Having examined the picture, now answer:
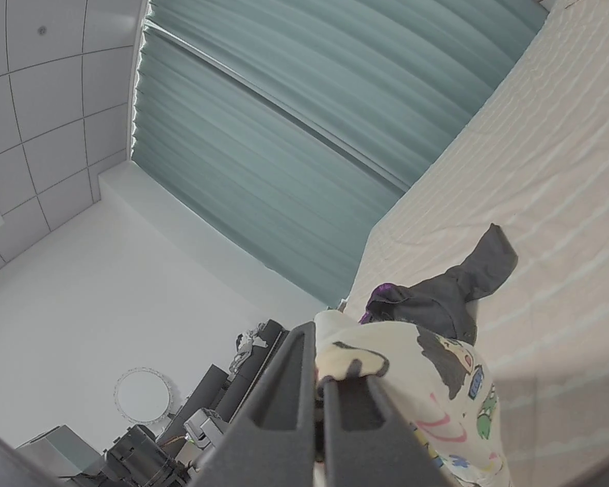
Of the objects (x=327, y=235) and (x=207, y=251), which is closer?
(x=327, y=235)

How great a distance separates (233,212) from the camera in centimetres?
251.3

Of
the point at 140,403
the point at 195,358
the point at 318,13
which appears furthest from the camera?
the point at 195,358

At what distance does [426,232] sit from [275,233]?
1.720 meters

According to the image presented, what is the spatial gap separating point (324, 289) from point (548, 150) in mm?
2376

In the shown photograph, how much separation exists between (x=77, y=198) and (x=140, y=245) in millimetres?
877

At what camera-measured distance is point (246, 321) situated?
274.3cm

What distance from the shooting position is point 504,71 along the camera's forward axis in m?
1.010

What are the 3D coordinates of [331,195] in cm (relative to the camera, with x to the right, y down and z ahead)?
(20.7, -35.6, 197.7)

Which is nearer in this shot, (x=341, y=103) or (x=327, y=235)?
(x=341, y=103)

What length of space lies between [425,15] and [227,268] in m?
2.541

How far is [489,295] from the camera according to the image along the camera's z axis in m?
0.464

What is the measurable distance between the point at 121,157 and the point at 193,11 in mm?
1905

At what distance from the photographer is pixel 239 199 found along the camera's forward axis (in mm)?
2371

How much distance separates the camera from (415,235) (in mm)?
966

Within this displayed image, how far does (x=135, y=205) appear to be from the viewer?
2.462 meters

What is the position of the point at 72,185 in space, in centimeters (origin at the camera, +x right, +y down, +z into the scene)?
(-236.2, -46.9, 215.3)

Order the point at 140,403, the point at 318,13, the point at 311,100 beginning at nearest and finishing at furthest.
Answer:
the point at 318,13 < the point at 311,100 < the point at 140,403

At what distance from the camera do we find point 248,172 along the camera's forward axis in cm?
213.6

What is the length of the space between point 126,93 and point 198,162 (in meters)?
1.037

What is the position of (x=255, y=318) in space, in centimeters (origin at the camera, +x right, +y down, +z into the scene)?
(-47.8, 74.3, 263.4)

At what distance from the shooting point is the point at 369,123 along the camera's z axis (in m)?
1.502
